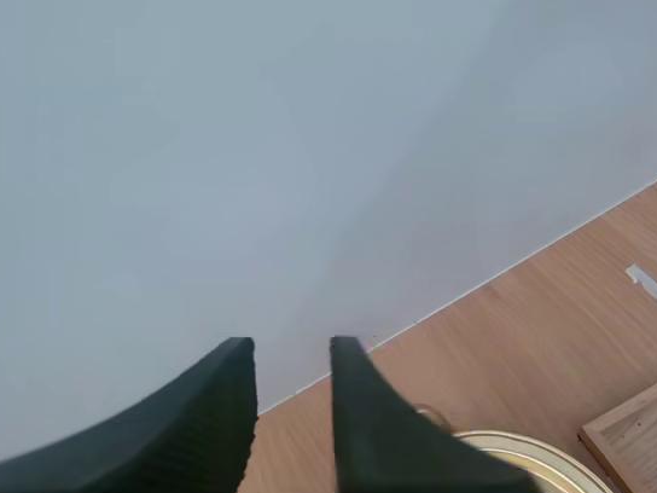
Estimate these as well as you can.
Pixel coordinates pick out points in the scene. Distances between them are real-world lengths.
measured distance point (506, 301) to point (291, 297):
21.0 cm.
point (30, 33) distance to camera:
17.0 cm.
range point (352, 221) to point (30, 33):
19.9 cm.
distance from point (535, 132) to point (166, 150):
24.8 cm.
